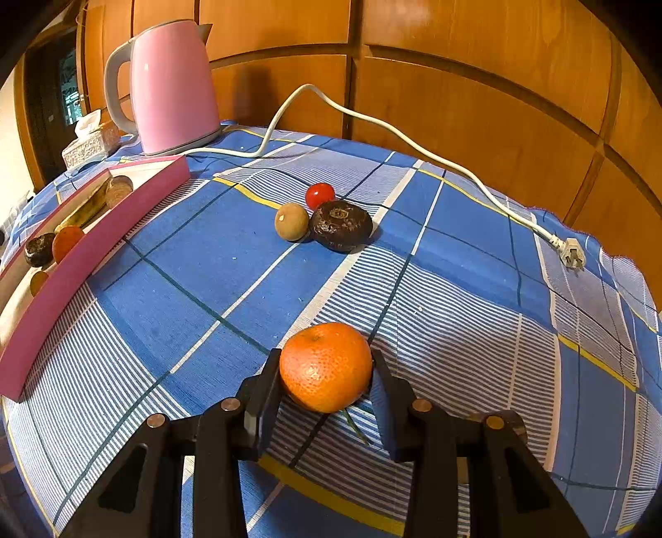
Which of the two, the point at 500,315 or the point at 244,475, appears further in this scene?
the point at 500,315

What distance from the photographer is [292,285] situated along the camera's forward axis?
0.510 ft

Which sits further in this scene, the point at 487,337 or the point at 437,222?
the point at 437,222

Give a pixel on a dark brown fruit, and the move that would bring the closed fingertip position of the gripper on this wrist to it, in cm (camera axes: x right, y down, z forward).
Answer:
[341,225], offset (0.9, -7.9, 3.8)

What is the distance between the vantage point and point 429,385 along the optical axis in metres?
0.117

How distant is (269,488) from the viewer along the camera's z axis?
8.1cm

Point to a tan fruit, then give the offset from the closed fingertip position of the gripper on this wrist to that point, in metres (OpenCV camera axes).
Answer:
(291, 221), offset (-0.024, -0.084, 0.042)

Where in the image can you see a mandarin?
(325,366)

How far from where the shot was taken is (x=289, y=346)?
10.3 centimetres

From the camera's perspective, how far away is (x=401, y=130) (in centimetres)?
31.3

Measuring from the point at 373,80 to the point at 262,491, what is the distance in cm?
44.8

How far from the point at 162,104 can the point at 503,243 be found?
470 millimetres

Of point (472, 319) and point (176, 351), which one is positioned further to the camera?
point (472, 319)

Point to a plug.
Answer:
(572, 252)

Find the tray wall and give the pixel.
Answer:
(83, 265)

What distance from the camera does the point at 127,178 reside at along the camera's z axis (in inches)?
7.80

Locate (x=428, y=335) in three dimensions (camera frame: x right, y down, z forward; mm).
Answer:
(59, 26, 136)

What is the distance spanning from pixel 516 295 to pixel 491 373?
78mm

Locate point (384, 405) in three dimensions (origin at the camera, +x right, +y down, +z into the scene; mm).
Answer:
(21, 42, 85)

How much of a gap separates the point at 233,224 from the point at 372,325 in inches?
5.25

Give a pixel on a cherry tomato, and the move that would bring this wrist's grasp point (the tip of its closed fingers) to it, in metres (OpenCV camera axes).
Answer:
(319,195), offset (-0.006, -0.111, 0.064)

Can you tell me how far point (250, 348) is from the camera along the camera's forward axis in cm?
12.6

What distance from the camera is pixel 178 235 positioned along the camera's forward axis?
178 mm
